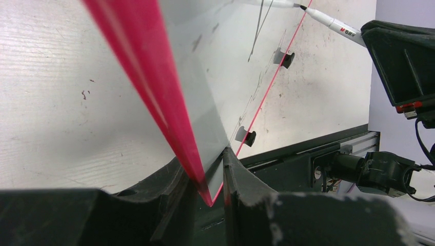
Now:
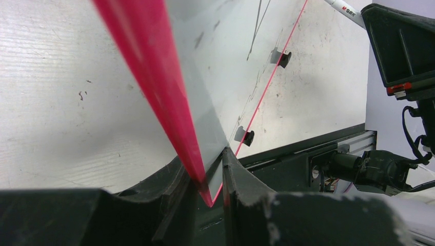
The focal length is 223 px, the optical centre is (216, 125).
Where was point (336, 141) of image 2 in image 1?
[339, 142]
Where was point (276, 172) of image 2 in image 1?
[278, 173]
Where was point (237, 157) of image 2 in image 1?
[238, 157]
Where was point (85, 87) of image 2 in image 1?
[89, 87]
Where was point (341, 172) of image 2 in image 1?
[344, 173]
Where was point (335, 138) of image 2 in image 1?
[338, 139]
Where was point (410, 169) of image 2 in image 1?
[413, 172]
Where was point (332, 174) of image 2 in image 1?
[335, 175]
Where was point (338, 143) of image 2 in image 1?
[341, 144]
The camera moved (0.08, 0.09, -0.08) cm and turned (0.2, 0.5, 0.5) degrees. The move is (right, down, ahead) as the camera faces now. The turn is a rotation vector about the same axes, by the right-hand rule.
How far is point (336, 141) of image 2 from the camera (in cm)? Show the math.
Match in image 1: (339, 142)
Lens distortion: small
With the camera's turn undone = (339, 142) rotated by (-0.2, -0.5, -0.5) degrees = (337, 142)
Shift in x = 337 − 336 = 1 px, too small to triangulate
Estimated depth ≈ 56.6 cm
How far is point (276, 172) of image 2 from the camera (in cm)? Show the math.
Match in image 1: (278, 173)
Lens distortion: small
With the camera's turn undone = (278, 173) rotated by (-0.2, -0.5, -0.5) degrees = (276, 173)
Shift in y = 173 − 172 = 1 px, too small to triangulate
Estimated depth ≈ 42.2 cm
